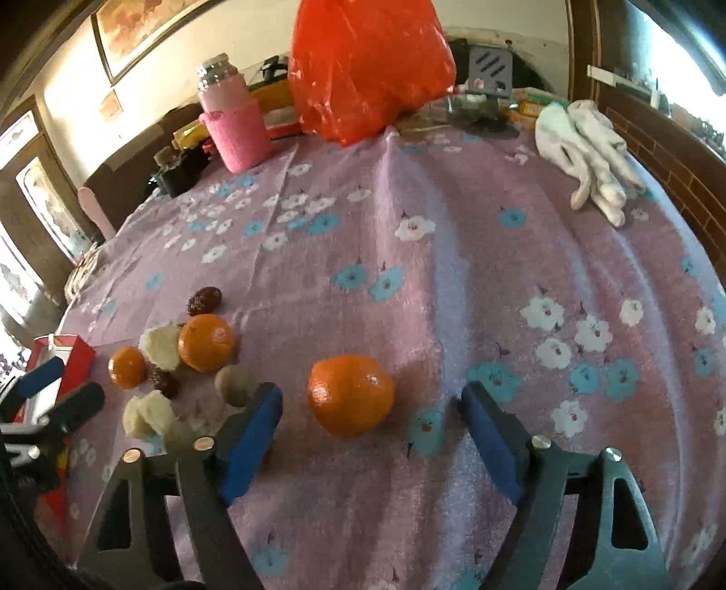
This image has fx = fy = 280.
Q: how wide the lone orange is? No need to be exact.
A: ~35 millimeters
Q: What is the depth value of the lone orange? No need to be exact.
A: ~99 millimeters
